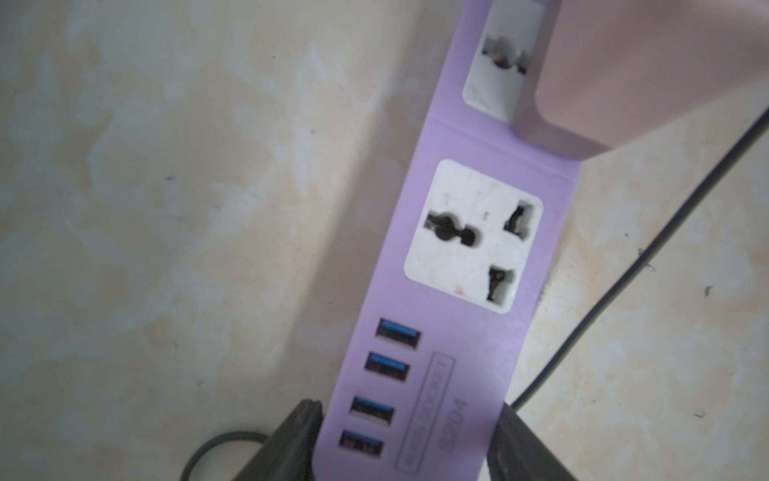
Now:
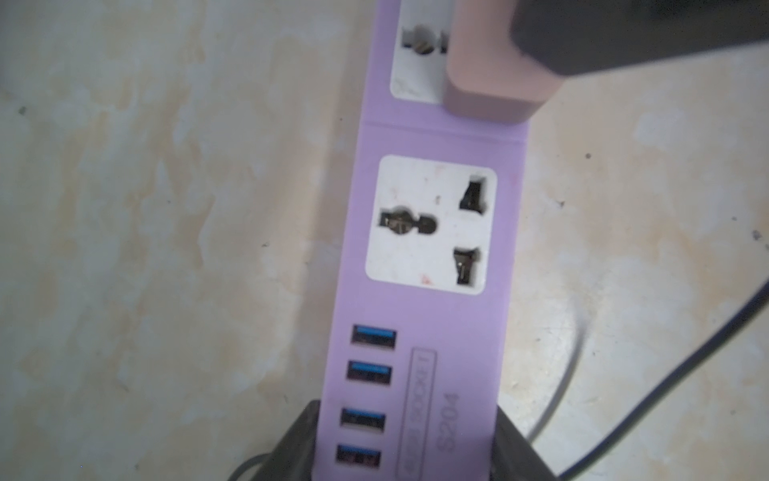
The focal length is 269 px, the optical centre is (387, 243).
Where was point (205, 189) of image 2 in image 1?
[103, 105]
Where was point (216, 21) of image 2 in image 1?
out of view
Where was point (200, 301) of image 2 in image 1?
[85, 230]
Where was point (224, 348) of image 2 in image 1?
[109, 283]
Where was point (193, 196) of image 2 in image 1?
[87, 110]
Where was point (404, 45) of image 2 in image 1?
moved
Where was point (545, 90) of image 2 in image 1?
moved
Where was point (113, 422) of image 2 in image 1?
out of view
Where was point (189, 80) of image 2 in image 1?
out of view
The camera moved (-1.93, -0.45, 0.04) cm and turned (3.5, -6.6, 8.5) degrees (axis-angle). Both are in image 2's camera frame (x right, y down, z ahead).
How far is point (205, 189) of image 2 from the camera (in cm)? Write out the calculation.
Same point in image 1: (103, 105)
Lens distortion: small, but non-square pixels can throw off triangulation
Depth ≈ 9.9 cm
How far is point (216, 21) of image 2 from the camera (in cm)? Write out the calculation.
Same point in image 1: out of view, so can't triangulate
Depth ≈ 10.2 cm
